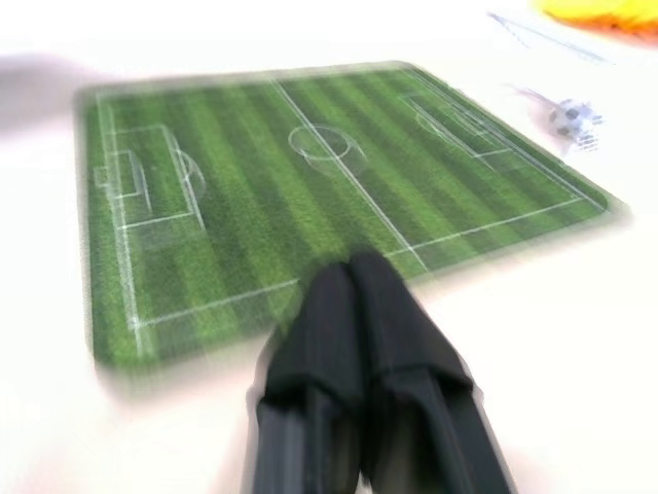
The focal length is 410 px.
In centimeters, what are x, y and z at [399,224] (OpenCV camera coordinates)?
(3.3, -1.0, 17.9)

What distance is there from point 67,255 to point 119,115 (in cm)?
10.1

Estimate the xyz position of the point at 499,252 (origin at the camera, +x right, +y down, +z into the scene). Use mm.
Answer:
(75, 3, 174)

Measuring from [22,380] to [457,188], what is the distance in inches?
7.48

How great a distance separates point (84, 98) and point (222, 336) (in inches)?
7.28

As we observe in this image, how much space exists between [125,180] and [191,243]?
0.052 metres

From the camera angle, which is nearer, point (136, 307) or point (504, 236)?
point (136, 307)

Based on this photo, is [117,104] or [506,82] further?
[506,82]

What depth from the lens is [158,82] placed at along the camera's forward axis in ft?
0.820

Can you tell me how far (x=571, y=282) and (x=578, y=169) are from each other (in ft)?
0.296

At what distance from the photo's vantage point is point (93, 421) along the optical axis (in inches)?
4.36

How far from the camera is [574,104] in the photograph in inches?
9.88

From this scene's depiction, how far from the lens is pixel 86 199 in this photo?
171mm

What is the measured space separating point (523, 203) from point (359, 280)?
0.154m

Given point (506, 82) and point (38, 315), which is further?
point (506, 82)

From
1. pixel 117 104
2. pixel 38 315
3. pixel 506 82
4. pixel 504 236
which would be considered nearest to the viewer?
pixel 38 315

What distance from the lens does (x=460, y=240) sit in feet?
0.581

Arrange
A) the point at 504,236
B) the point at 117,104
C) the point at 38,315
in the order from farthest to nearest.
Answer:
the point at 117,104 → the point at 504,236 → the point at 38,315

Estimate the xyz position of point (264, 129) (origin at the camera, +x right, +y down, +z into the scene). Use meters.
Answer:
(-0.032, -0.064, 0.222)

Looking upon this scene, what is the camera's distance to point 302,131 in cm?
22.4

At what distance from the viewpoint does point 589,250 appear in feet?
0.598

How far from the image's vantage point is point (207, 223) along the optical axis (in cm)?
16.4

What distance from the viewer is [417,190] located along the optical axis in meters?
0.199
